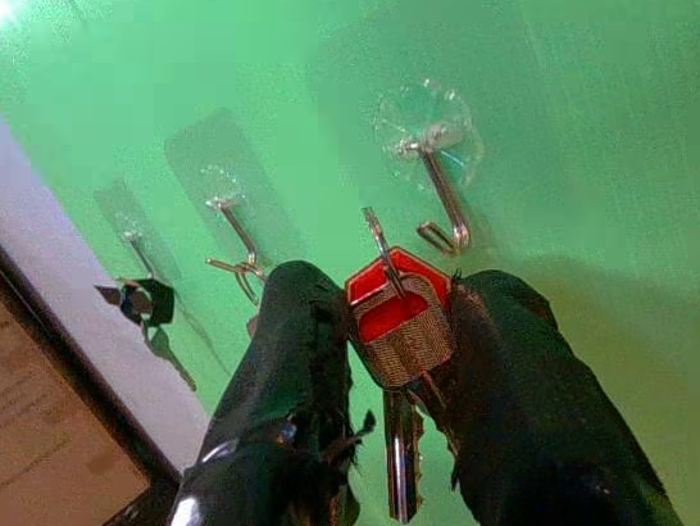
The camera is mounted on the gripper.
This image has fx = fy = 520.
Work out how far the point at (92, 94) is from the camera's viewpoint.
0.231 metres.
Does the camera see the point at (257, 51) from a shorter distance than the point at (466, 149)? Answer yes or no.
No.
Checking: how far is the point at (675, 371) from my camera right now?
0.118 metres.
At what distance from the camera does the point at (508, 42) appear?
0.101 metres.
